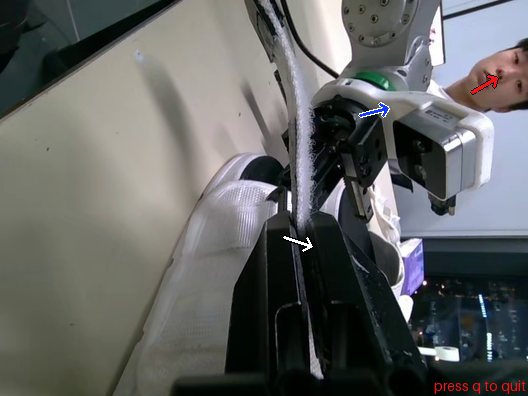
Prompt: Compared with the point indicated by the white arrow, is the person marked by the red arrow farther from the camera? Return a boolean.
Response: True

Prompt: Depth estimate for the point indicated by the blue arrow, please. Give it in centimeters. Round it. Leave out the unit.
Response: 18

